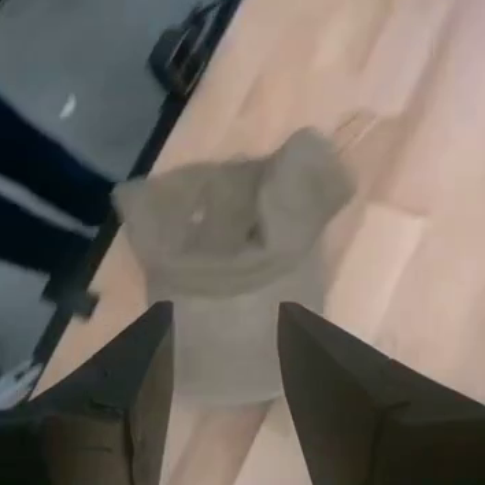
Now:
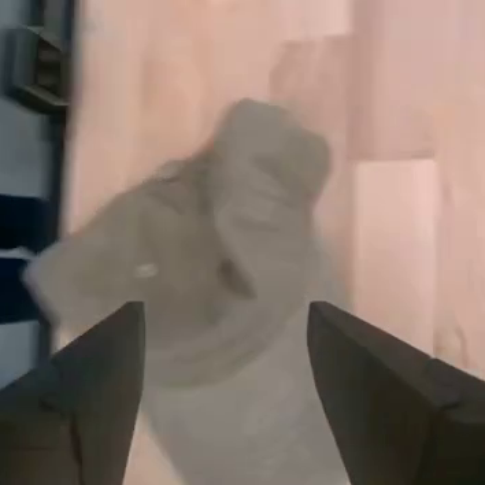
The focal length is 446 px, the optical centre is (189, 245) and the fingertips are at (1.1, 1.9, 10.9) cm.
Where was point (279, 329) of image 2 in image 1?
[275, 277]
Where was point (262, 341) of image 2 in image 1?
[261, 281]
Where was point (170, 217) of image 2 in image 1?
[228, 188]
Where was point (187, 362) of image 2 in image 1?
[204, 276]
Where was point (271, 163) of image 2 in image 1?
[311, 176]
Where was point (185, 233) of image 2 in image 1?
[235, 202]
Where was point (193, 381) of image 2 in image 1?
[204, 291]
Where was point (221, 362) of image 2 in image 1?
[228, 284]
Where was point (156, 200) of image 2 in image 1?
[223, 175]
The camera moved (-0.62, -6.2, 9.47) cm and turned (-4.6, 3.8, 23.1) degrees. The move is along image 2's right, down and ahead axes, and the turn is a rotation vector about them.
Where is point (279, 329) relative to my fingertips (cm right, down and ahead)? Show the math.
Same point in image 1: (275, 277)
Lens distortion: small
Without the rotation = (275, 277) rotated by (4.6, -3.8, -23.1) degrees = (244, 212)
Disparity in y = 212 − 329 = -117 px
Pixels from centre = 212 − 245 = -33 px
Depth = (focal length × move down − pixels from centre × move ahead) / disparity = (446 × (-6.2) − (-33) × 9.47) / (-117) = (-2765.2 − (-312.51)) / (-117) = -2452.69 / (-117) = 21.0 cm
Right of the camera = (x − centre x) × depth / focal length = (279 − 189) × 21.0 / 446 = 4.2 cm
Down from the camera = (y − centre y) × depth / focal length = (329 − 245) × 21.0 / 446 = 4.0 cm
Offset = (right, down, depth) − fingertips = (4.2, 4.0, 21.0) − (1.1, 1.9, 10.9) = (3.1, 2.1, 10.1) cm
Is that point where the fingertips would close? no
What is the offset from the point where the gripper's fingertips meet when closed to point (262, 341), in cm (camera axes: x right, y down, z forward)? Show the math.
Same point in image 1: (261, 281)
Lens distortion: small
Without the rotation = (261, 281) rotated by (4.6, -3.8, -23.1) degrees = (233, 221)
Disparity in y = 221 − 341 = -120 px
Pixels from centre = 221 − 245 = -24 px
Depth = (focal length × move down − pixels from centre × move ahead) / disparity = (446 × (-6.2) − (-24) × 9.47) / (-120) = (-2765.2 − (-227.28)) / (-120) = -2537.92 / (-120) = 21.1 cm
Right of the camera = (x − centre x) × depth / focal length = (262 − 189) × 21.1 / 446 = 3.5 cm
Down from the camera = (y − centre y) × depth / focal length = (341 − 245) × 21.1 / 446 = 4.5 cm
Offset = (right, down, depth) − fingertips = (3.5, 4.5, 21.1) − (1.1, 1.9, 10.9) = (2.4, 2.6, 10.2) cm
Is that point where the fingertips would close? no
